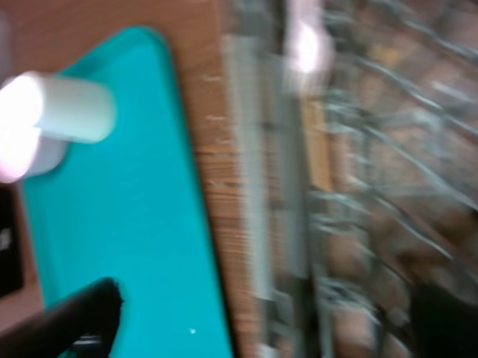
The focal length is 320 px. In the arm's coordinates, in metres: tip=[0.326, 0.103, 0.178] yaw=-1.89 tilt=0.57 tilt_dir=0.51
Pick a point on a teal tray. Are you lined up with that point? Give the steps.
Teal tray: at (116, 212)
Where the gripper would land: (360, 211)
Gap right in the image: about -0.293 m
Gap up in the image: about -0.027 m
Image right, in the arm's axes = (cos(yaw), sin(yaw)) = (cos(-1.89), sin(-1.89)) = (-0.314, -0.949)
Image up, in the arm's axes = (-sin(yaw), cos(yaw)) = (0.949, -0.314)
Move = gap right * image right + gap up * image up = -0.293 * (-0.314, -0.949) + (-0.027) * (0.949, -0.314) = (0.066, 0.287) m
Target = tip + move = (0.326, 0.103) + (0.066, 0.287) = (0.392, 0.390) m
Length of the move = sqrt(0.066^2 + 0.287^2) = 0.294 m
Lined up (within 0.02 m)? 0.294 >= 0.02, so no
